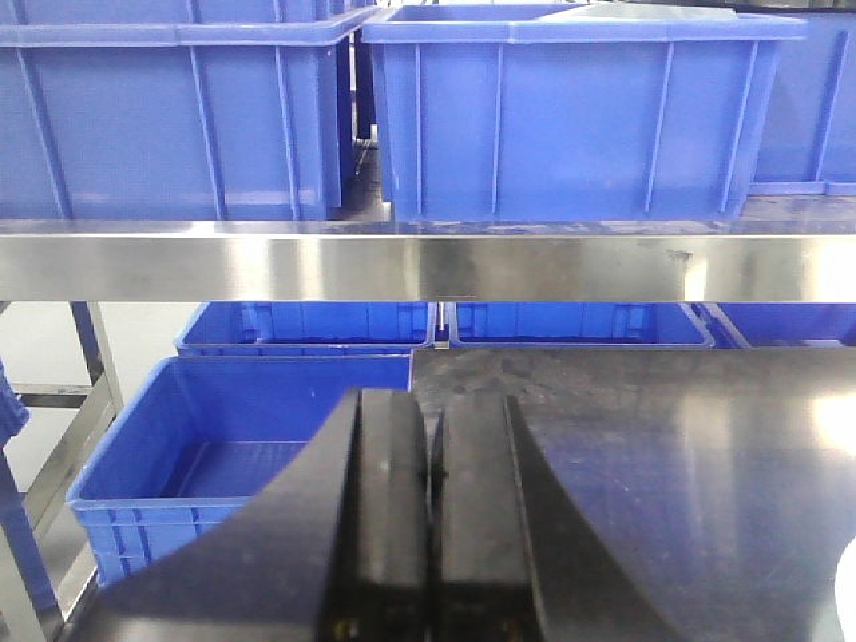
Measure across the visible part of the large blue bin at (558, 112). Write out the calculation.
True span ≈ 32.8 cm
Edge pixels: (377, 112), (765, 112)
Span in the image = 765 − 377 = 388 px
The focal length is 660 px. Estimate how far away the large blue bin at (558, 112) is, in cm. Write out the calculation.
Depth = focal length × true span ÷ span in the image = 660 × 32.8 ÷ 388 = 55.8 cm
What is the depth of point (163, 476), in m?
1.030
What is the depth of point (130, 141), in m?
0.564
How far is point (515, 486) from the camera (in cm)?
9.0
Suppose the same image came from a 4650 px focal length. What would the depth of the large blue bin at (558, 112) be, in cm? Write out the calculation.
Depth = focal length × true span ÷ span in the image = 4650 × 32.8 ÷ 388 = 393.1 cm
